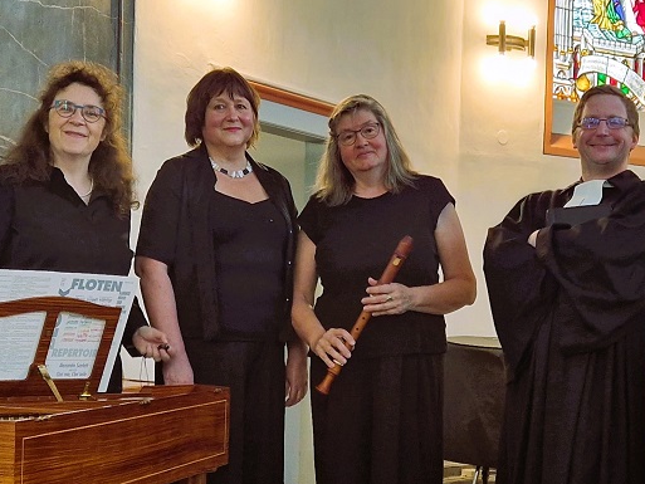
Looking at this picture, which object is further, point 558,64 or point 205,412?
point 558,64

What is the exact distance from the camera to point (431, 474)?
344 centimetres

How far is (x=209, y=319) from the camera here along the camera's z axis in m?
3.49

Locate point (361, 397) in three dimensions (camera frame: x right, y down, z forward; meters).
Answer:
(0.11, 0.43, 3.48)

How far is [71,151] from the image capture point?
3445 millimetres

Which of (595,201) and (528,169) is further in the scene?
(528,169)

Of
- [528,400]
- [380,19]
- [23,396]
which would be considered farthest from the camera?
[380,19]

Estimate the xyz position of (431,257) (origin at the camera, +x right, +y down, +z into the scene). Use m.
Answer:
(0.31, 0.04, 3.52)

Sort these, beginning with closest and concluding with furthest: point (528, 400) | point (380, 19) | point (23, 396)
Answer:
1. point (23, 396)
2. point (528, 400)
3. point (380, 19)

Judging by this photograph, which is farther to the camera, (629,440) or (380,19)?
(380,19)

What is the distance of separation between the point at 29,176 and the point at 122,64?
2.23 m

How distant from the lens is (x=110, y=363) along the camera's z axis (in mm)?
2926

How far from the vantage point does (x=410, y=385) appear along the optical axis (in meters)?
3.46

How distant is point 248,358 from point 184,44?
2.69 meters

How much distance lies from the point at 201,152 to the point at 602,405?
52.1 inches

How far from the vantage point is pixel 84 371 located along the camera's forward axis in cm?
281

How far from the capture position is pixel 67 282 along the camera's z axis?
2.70 meters

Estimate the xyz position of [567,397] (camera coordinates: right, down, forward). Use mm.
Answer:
(624, 396, 3139)

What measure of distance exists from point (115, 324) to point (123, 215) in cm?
81

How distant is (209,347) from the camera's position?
11.6ft

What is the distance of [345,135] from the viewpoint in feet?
11.6

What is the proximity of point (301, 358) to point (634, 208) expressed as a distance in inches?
43.3

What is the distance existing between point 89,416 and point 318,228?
124cm
